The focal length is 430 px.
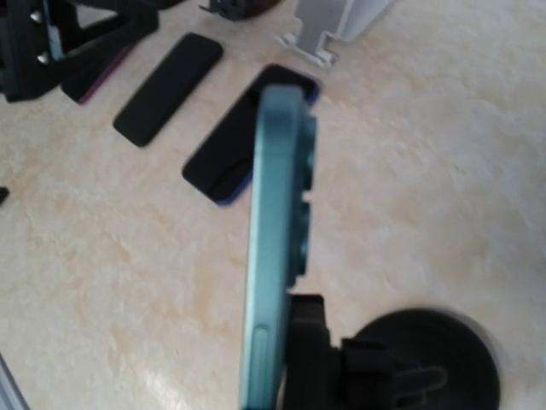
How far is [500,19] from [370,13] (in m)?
0.129

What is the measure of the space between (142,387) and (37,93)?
0.848ft

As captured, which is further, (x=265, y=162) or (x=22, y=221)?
(x=22, y=221)

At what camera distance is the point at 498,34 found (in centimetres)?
35.9

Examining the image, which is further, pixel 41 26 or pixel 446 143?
pixel 446 143

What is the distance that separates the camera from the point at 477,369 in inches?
10.18

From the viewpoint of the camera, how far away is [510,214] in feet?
0.978

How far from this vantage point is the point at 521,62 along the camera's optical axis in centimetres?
34.1

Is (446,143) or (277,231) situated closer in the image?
(277,231)

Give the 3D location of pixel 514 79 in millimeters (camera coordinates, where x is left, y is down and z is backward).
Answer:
(-212, -108, -337)

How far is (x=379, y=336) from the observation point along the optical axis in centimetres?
29.2

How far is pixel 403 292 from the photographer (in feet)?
1.002

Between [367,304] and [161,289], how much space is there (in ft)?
0.597

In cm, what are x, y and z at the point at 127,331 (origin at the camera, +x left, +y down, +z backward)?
(12.8, 11.5, -37.6)

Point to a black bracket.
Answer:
(309, 350)

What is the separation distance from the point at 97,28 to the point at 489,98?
31.7 cm

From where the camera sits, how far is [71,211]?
465 millimetres

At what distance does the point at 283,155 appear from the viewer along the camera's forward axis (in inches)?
3.30

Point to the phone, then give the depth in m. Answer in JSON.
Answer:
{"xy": [275, 248], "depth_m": 0.084}
